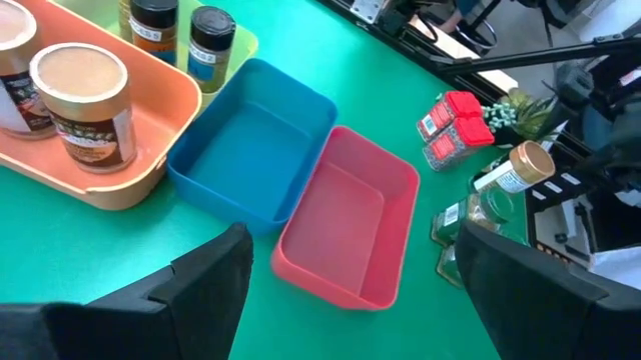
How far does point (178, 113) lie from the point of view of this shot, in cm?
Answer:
35.3 centimetres
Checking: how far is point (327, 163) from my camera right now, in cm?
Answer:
43.6 centimetres
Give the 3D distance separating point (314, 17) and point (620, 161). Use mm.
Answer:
515 millimetres
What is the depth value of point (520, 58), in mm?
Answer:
594 millimetres
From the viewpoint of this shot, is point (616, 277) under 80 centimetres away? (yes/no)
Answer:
No
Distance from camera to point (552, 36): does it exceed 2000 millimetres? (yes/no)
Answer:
Yes
